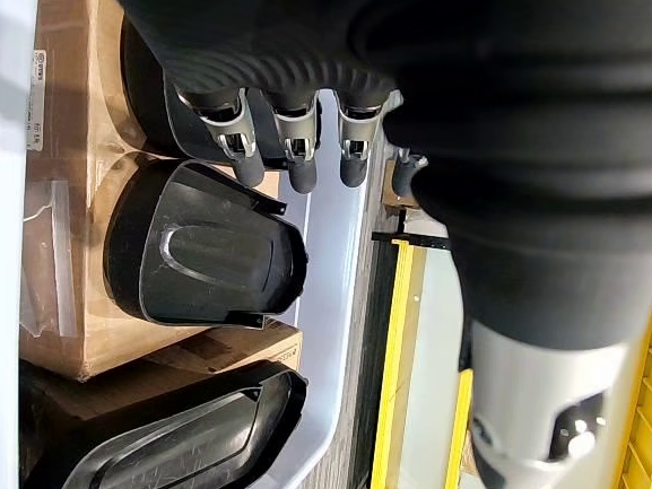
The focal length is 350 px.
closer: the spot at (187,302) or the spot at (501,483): spot at (501,483)
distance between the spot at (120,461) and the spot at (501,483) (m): 0.256
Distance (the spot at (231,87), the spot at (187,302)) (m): 0.243
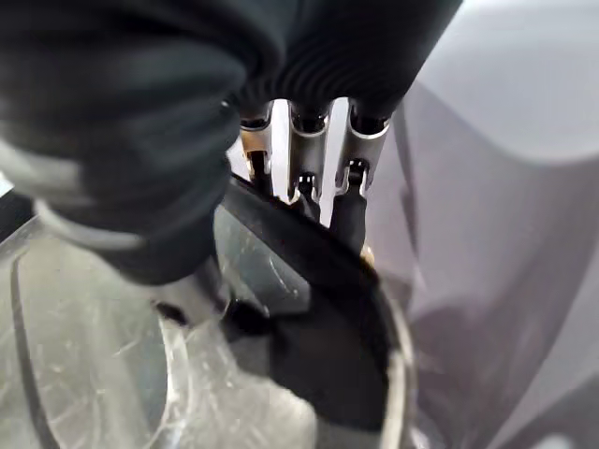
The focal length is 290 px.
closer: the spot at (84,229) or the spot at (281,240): spot at (84,229)
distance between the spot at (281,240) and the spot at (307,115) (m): 0.051
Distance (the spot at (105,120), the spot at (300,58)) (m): 0.042
